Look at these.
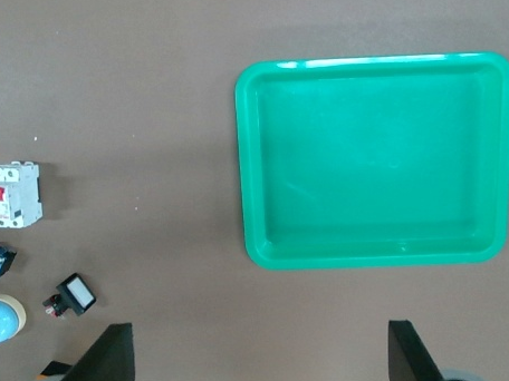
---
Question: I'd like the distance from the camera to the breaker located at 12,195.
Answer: 21.2 inches

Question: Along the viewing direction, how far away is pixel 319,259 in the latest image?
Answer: 21.9 inches

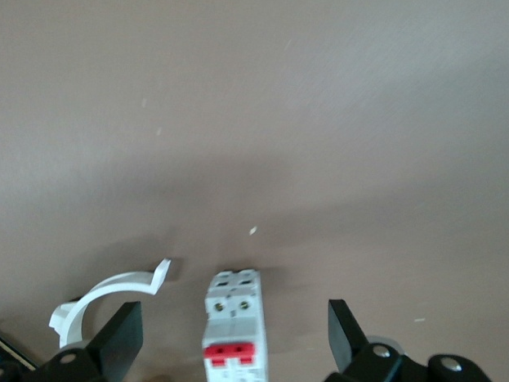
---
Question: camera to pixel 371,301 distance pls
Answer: 10.1 inches

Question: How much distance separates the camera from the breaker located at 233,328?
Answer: 8.0 inches

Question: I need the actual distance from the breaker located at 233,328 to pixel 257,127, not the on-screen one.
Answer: 5.5 inches

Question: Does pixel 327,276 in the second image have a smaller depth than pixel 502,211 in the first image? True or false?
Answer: true

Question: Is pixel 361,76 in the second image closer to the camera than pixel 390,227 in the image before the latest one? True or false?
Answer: true

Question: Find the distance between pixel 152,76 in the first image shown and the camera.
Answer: 21.4 inches

